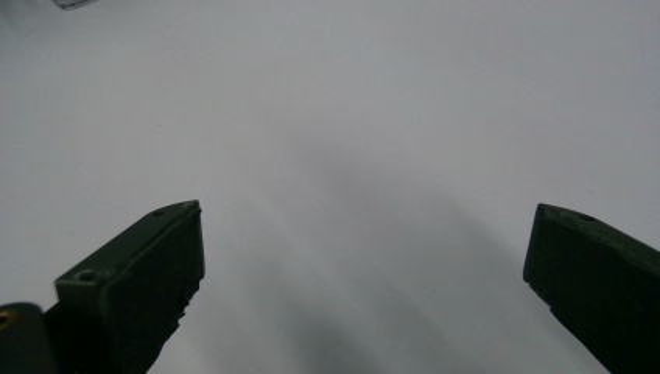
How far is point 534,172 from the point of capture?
0.17 meters

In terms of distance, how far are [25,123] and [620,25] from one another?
1.271 feet

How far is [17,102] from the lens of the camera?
205 mm

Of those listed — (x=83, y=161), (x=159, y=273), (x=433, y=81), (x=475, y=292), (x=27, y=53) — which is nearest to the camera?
(x=159, y=273)

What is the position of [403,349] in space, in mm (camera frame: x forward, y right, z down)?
(125, 27, 60)

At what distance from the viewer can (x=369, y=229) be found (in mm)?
152

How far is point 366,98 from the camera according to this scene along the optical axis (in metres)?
0.20

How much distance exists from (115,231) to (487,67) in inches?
8.95

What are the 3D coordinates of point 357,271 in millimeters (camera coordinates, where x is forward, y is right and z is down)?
(142, 12, 36)

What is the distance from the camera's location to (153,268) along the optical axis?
0.06m

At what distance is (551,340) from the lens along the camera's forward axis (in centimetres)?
12.5

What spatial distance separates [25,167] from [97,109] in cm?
4.7

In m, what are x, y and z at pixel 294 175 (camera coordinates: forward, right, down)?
(0.169, -0.017, -0.006)

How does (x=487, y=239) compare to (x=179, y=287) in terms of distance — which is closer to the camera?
(x=179, y=287)

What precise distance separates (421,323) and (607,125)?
6.09 inches

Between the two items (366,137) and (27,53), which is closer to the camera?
(366,137)

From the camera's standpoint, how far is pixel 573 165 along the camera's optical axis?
169mm

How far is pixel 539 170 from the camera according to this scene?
0.549 feet

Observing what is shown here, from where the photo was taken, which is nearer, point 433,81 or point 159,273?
point 159,273

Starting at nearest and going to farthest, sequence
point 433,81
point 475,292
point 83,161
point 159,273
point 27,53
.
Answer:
point 159,273, point 475,292, point 83,161, point 433,81, point 27,53

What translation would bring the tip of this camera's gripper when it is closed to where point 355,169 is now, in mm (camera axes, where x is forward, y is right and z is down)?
(58, 4, -15)

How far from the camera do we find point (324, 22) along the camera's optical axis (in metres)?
0.24

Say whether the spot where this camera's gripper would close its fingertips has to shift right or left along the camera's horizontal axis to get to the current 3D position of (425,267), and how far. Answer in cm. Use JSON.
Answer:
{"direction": "right", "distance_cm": 3.1}

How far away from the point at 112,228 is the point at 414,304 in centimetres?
13.9

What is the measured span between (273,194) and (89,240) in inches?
3.36

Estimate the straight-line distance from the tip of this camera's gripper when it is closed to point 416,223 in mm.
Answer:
52

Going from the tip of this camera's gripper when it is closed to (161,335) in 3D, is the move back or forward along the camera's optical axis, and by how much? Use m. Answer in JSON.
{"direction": "back", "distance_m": 0.046}
